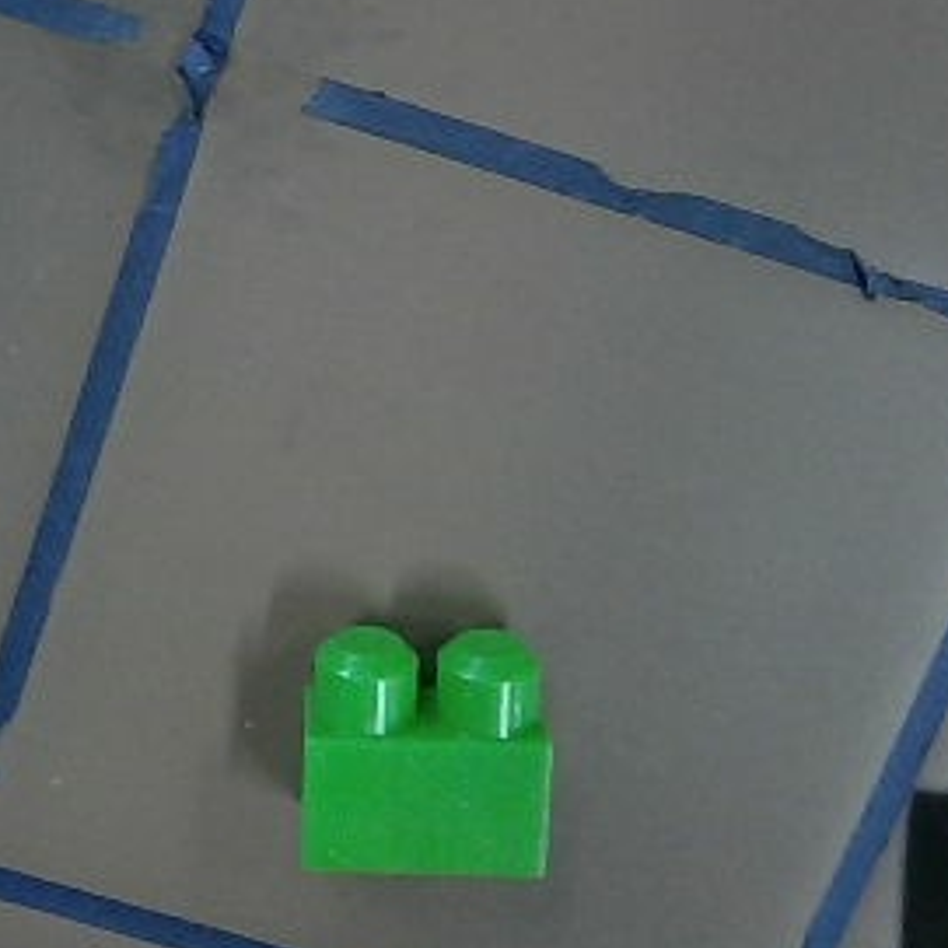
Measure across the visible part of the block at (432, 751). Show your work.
Actual size ~ 6.2 cm
Opposite edges: (305, 748), (549, 755)
Size in the image = sqrt((549 - 305)**2 + (755 - 748)**2) = 244 px
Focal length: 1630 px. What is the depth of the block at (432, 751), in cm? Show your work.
Distance = focal length * actual size / size in the image = 1630 * 6.2 / 244 = 41.4 cm
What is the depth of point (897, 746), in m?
0.442
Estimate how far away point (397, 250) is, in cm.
41.5
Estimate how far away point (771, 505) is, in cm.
42.7
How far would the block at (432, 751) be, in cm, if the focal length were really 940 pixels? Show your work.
Distance = focal length * actual size / size in the image = 940 * 6.2 / 244 = 23.9 cm
